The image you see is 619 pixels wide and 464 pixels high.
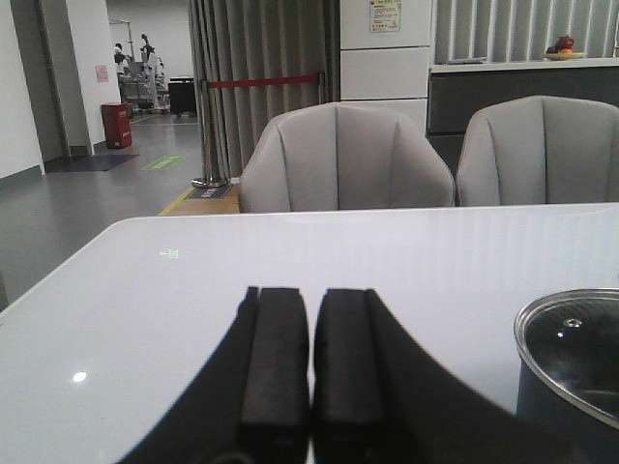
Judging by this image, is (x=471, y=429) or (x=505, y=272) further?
(x=505, y=272)

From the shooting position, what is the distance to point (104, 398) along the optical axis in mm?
412

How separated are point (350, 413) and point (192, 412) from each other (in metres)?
0.025

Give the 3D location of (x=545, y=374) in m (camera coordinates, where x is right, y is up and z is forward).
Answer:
(0.136, -0.095, 0.278)

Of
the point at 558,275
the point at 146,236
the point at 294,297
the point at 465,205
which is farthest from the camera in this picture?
the point at 465,205

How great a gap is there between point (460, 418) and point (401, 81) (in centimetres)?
320.0

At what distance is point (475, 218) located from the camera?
0.815 meters

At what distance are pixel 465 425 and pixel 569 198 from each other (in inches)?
47.86

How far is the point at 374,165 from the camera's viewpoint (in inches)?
44.60

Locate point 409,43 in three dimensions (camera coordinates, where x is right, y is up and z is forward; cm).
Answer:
(62.9, 105.4, 301.7)

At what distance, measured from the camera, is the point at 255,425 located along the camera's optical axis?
73 mm

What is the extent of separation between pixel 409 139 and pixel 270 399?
1.071 metres

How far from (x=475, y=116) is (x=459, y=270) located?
2.155 feet

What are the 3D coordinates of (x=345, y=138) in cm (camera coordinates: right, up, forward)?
(8.7, 17.5, 115.6)

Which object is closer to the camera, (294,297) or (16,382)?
(294,297)

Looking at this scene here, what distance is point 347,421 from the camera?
0.077 m

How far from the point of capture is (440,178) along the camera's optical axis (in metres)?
1.050

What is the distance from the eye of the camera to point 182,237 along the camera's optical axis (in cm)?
75.2

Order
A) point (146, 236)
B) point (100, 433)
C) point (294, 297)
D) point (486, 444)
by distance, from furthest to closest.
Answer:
point (146, 236), point (100, 433), point (294, 297), point (486, 444)

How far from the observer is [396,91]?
3123 mm

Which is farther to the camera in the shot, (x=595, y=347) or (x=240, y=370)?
(x=595, y=347)

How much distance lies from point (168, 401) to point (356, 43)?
116.91 inches

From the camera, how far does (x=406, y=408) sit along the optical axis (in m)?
0.071
